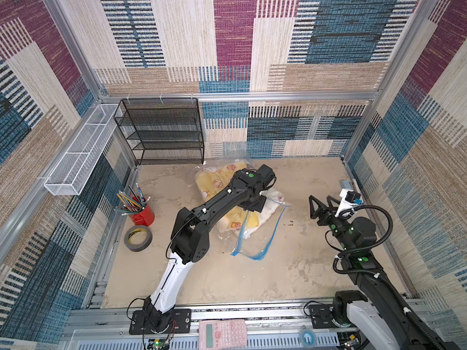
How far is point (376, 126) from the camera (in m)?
1.007
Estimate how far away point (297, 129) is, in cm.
113.2
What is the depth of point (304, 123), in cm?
109.9
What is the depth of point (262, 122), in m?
1.088
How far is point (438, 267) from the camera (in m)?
0.719
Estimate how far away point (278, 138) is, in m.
1.168
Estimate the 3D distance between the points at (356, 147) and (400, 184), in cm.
35.4
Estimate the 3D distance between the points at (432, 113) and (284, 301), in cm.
80.5
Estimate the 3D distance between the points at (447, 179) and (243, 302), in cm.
77.3
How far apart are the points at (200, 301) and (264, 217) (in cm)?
40.9
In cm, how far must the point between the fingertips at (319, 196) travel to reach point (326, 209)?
9.9
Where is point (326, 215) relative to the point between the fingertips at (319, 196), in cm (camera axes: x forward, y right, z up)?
-9.4, -1.5, -5.2
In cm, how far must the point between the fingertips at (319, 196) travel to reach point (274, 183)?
16.5
